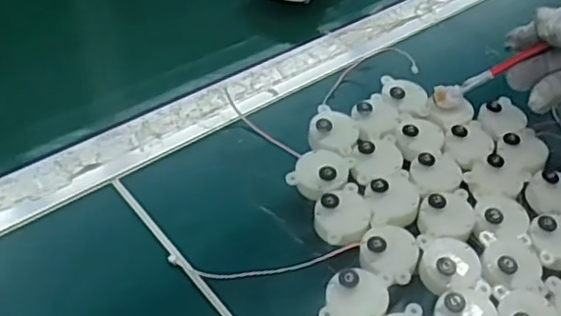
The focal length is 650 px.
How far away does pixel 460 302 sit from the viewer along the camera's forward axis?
33.1 centimetres

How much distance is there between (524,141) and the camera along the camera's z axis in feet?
1.376

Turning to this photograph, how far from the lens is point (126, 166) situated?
1.382 ft

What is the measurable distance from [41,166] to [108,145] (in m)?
0.043

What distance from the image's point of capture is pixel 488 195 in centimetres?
38.7

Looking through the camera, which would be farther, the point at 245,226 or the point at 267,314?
the point at 245,226

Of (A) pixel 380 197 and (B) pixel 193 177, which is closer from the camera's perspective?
(A) pixel 380 197

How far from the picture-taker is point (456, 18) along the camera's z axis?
56.7cm

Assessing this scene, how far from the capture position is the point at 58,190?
0.405 m

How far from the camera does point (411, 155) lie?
1.340 ft

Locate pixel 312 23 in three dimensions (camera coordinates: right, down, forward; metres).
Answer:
(0.028, -0.119, 0.572)

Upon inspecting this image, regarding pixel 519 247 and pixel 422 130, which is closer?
pixel 519 247

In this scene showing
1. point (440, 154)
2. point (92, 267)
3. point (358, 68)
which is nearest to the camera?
point (92, 267)

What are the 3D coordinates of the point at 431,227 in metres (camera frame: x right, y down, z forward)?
(0.086, 0.040, 0.372)

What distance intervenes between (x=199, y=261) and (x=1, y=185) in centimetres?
13.3

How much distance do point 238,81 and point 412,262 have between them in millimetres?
201

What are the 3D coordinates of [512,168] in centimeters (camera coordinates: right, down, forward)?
(14.5, 0.7, 40.3)

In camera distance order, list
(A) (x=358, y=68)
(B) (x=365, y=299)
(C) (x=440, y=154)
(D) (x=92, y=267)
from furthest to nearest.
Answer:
(A) (x=358, y=68) > (C) (x=440, y=154) > (D) (x=92, y=267) > (B) (x=365, y=299)

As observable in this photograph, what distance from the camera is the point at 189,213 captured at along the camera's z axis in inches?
15.77

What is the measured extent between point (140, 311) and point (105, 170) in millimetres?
103

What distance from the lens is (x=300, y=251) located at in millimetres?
383

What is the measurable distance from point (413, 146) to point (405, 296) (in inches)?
4.24

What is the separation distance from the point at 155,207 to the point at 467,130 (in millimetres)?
205
